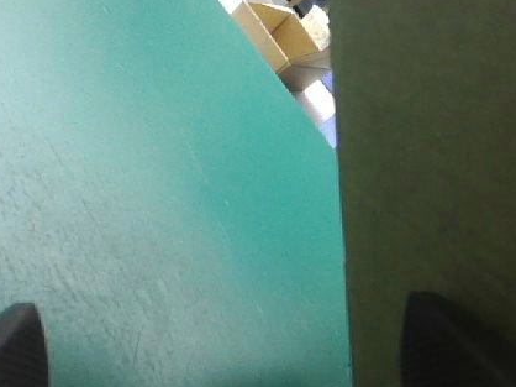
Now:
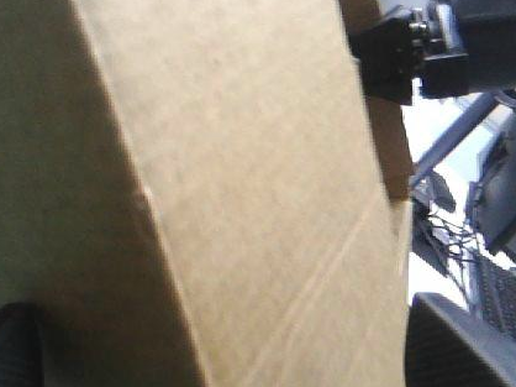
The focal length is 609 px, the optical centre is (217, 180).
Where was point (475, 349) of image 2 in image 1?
on the gripper
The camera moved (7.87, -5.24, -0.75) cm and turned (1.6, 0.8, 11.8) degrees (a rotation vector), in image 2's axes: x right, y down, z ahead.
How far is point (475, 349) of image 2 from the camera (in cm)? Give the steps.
Match in image 1: it moves with the camera, so can't triangulate
Depth: about 9.2 cm
